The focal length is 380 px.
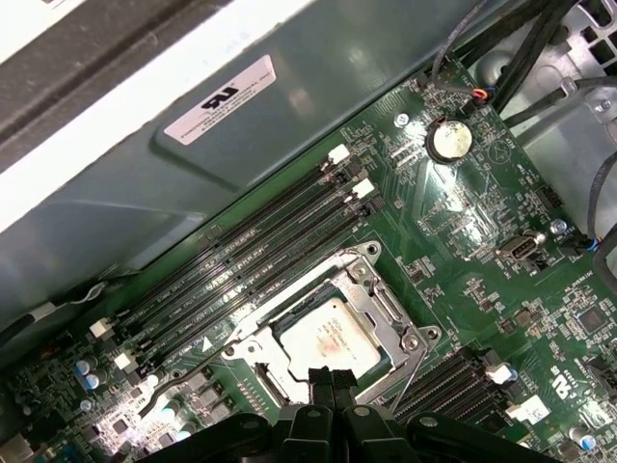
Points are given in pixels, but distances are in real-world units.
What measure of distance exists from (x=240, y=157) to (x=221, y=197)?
0.041m

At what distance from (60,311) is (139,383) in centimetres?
5.7

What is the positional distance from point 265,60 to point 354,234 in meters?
0.126

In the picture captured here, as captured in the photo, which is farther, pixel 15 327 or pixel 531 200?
pixel 531 200

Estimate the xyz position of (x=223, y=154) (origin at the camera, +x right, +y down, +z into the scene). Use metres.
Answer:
(-0.029, -0.028, 0.129)

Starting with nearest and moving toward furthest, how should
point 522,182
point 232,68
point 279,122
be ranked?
point 232,68, point 279,122, point 522,182

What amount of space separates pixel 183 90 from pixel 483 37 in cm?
21.8

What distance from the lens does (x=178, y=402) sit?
0.675ft

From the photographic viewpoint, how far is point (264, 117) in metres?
0.122

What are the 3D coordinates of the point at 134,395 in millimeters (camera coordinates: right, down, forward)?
(-95, 87, 207)

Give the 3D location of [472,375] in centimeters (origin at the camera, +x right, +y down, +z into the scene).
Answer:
(8.6, 7.3, 19.9)

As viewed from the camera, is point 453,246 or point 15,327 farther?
point 453,246

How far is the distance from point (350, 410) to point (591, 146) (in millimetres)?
206

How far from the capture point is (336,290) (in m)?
0.199

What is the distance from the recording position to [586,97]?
0.212 meters

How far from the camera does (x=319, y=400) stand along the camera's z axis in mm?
133

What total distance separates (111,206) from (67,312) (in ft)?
0.378

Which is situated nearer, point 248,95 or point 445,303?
point 248,95

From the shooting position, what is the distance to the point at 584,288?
0.202 m

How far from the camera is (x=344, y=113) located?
195mm

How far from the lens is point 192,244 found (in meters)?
0.203

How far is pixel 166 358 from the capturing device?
20.5cm

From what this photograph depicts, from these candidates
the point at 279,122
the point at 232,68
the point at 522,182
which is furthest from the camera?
the point at 522,182
